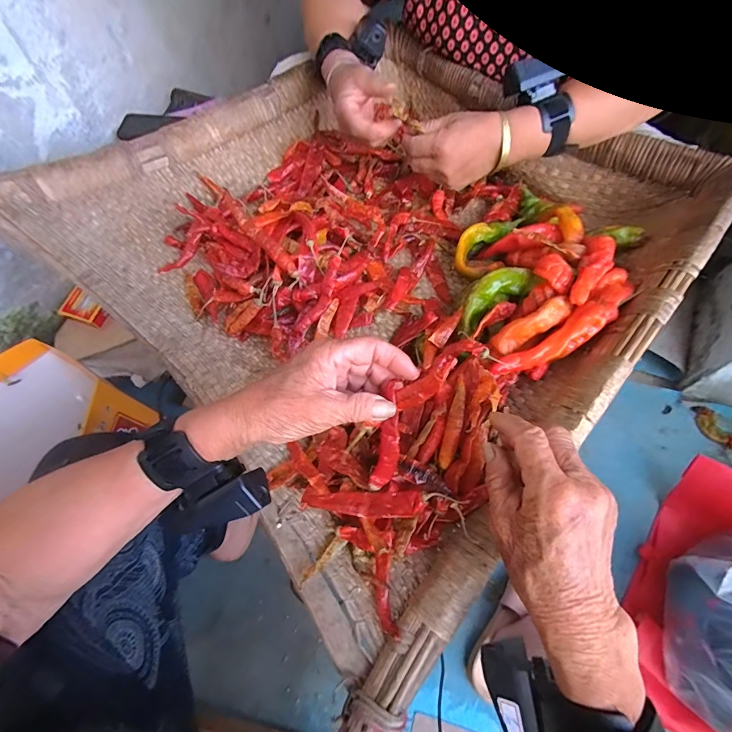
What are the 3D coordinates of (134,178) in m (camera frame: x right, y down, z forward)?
(-0.278, -0.226, 0.480)

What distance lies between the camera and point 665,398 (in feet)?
2.678

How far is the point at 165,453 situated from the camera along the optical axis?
0.257 metres

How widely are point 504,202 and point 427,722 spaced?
796 millimetres

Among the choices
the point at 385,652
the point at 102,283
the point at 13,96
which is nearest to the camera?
the point at 385,652

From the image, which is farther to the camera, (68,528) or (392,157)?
(392,157)

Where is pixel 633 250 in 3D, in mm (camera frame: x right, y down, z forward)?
(318, -136, 444)

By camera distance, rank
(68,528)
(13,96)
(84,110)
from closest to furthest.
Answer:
1. (68,528)
2. (13,96)
3. (84,110)

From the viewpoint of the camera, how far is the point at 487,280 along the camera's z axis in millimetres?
403

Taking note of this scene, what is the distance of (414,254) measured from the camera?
1.653 ft

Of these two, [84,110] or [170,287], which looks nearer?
[170,287]

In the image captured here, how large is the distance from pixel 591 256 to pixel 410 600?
366 millimetres

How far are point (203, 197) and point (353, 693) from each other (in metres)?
0.574

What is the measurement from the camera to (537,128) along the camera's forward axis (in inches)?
16.60

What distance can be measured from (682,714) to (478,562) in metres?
0.596

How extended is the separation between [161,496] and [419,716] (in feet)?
1.962

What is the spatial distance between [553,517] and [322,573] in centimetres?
19.9

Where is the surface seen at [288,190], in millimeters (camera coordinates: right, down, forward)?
(-109, -250, 557)

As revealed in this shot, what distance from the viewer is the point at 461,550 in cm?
29.3

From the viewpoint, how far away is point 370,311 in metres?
0.439

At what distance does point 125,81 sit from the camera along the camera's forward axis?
719mm

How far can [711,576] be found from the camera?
48.3 cm

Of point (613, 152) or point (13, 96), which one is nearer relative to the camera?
point (613, 152)
